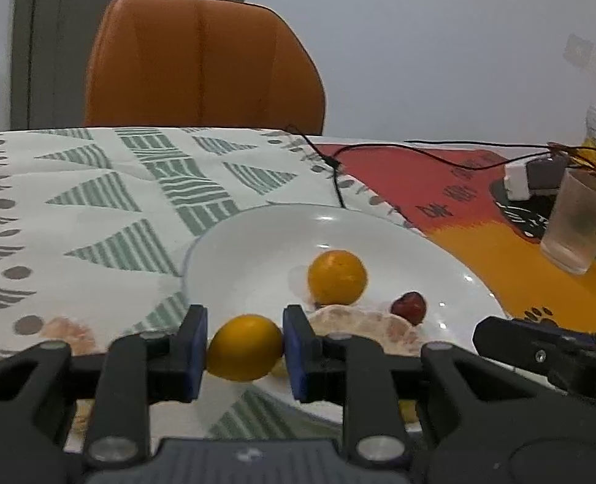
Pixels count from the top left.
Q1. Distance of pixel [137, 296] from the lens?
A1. The camera sees pixel [137, 296] at a depth of 26.9 centimeters.

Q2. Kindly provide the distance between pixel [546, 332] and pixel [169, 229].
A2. Pixel [169, 229] lies at a distance from pixel [546, 332] of about 27.2 centimeters.

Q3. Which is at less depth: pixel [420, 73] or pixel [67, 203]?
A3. When pixel [420, 73] and pixel [67, 203] are compared by distance to the camera, the closer is pixel [67, 203].

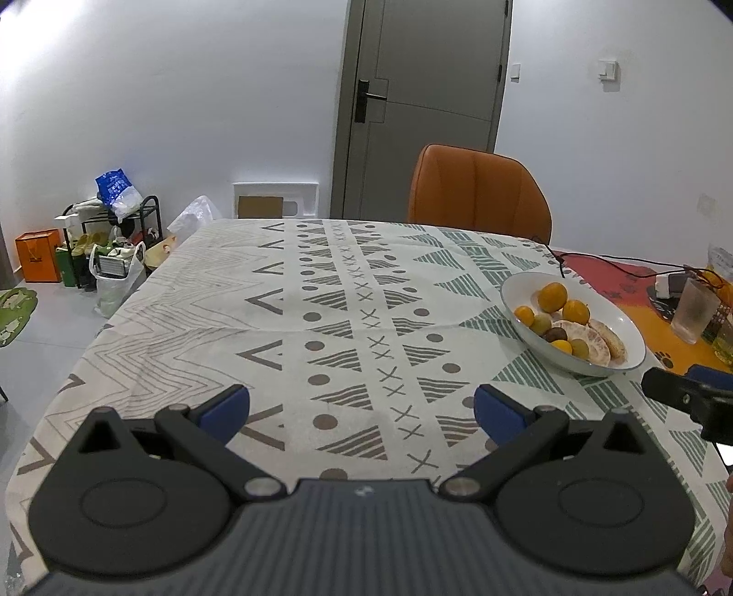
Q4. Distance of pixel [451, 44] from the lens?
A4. The camera sees pixel [451, 44] at a depth of 137.8 centimeters.

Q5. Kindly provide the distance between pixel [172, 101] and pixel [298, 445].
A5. Pixel [298, 445] lies at a distance from pixel [172, 101] of about 190.7 centimeters.

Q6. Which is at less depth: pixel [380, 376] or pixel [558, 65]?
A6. When pixel [380, 376] and pixel [558, 65] are compared by distance to the camera, the closer is pixel [380, 376].

